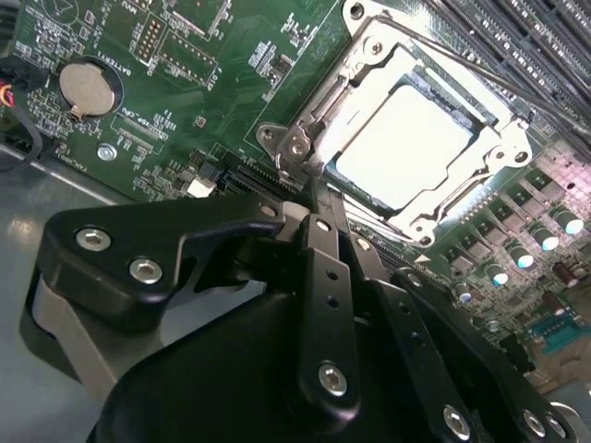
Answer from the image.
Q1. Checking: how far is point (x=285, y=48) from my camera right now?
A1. Around 13.6 cm.

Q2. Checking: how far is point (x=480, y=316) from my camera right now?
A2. Around 21.8 cm.

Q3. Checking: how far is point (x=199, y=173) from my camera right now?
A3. Around 14.9 cm.

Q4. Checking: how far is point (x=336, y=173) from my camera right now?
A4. Around 16.0 cm.

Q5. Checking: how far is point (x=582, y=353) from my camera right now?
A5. Around 20.5 cm.

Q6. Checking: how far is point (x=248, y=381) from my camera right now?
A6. Around 6.4 cm.

